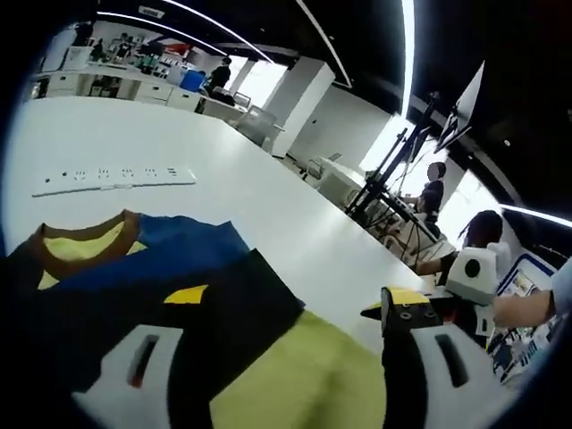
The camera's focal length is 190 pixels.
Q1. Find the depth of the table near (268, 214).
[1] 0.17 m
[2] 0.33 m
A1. 2

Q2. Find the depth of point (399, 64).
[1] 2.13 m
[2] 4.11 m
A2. 1

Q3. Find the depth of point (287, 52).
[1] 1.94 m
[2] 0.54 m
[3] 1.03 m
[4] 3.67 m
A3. 4

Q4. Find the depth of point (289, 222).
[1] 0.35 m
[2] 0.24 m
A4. 1

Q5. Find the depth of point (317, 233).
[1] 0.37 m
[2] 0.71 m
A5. 1

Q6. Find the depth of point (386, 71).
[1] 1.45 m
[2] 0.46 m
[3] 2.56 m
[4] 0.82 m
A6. 3

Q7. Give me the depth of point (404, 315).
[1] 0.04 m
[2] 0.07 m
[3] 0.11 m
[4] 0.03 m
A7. 2

